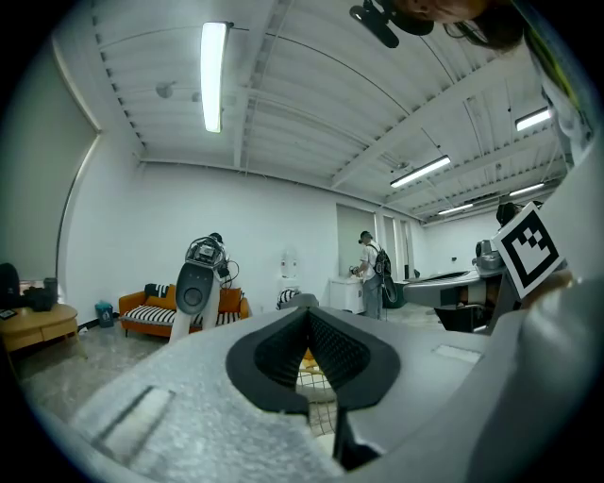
The point at <296, 110> vs the point at <417, 310>: is the first one nearer the camera?
[A] No [B] Yes

[B] Yes

Compute the depth of the point at <380, 182> in camera coordinates.
[A] 47.3 feet [B] 22.0 feet [C] 10.2 feet

[C] 10.2 feet

How much distance separates the camera from the point at <325, 105>?
[A] 4.6 feet [B] 7.6 feet [C] 12.5 feet [D] 2.8 feet

[A] 4.6 feet

By how much does the camera's distance to the point at <174, 258> exceed its distance to the point at <337, 114>?
[A] 0.9 feet [B] 0.6 feet [C] 0.4 feet

[A] 0.9 feet

How far away from the viewer does the point at <350, 260> sit?
[A] 5.4 feet [B] 10.7 feet [C] 21.3 feet [D] 2.7 feet

[B] 10.7 feet

What distance separates the point at <350, 260> from the point at <296, 110>?
[A] 5.5 feet [B] 10.1 feet [C] 18.6 feet

[B] 10.1 feet

Checking: how far is the point at <325, 105> from the point at <380, 182>?
[A] 14.0 feet [B] 7.7 feet

[B] 7.7 feet

